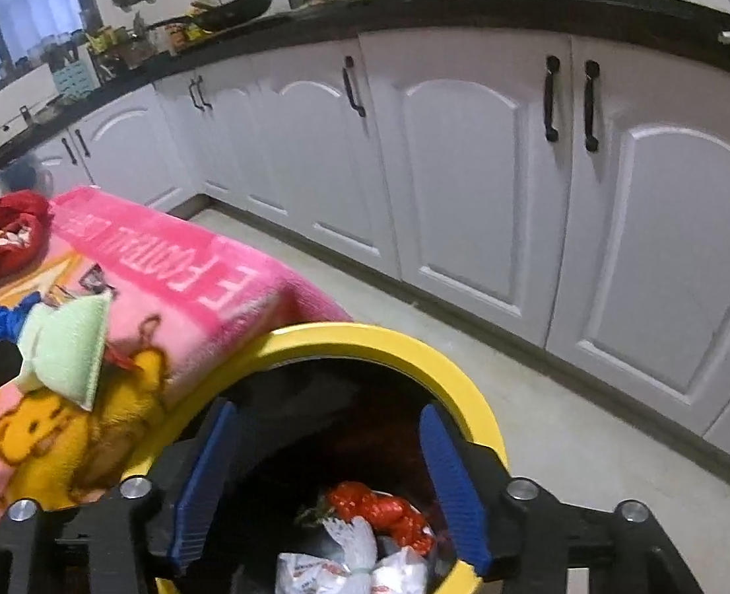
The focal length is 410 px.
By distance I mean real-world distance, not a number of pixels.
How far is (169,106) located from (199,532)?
5.782 feet

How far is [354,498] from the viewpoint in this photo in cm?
41.7

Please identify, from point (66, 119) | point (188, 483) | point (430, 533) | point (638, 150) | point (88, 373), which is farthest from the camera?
point (66, 119)

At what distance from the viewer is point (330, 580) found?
33.0cm

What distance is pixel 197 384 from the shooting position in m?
0.296

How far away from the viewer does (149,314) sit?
1.038 ft

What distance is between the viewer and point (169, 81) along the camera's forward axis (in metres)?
1.278

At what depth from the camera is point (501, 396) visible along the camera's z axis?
0.804 m

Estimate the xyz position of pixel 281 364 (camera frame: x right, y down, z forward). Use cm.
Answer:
(-7.1, 5.8, 34.0)

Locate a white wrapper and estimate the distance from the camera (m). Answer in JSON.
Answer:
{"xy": [309, 579], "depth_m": 0.339}

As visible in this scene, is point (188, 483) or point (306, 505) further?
point (306, 505)

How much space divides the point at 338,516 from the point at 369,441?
0.317 feet

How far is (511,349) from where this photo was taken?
88.6cm

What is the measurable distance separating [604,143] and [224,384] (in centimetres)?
54.1

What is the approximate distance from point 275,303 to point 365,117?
1.838 feet

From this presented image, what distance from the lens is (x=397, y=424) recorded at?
14.20 inches

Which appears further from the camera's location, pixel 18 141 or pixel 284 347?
pixel 18 141

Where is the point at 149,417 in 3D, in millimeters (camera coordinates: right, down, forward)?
(-159, 90, 262)
